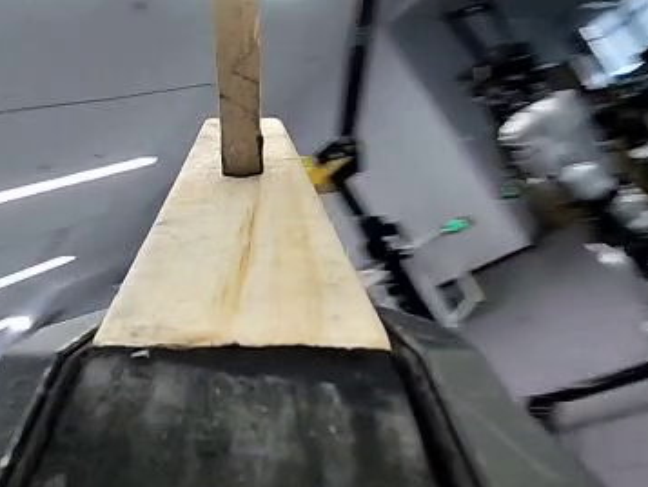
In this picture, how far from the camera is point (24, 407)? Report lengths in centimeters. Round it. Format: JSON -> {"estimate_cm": 6}
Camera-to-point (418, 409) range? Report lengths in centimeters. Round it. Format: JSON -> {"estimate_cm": 6}
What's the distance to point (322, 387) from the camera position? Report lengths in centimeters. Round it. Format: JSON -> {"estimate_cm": 6}
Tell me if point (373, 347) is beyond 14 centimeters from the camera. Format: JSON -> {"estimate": false}
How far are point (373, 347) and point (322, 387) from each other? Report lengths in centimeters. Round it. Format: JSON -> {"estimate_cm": 1}
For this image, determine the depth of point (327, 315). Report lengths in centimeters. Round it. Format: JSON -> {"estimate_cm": 8}
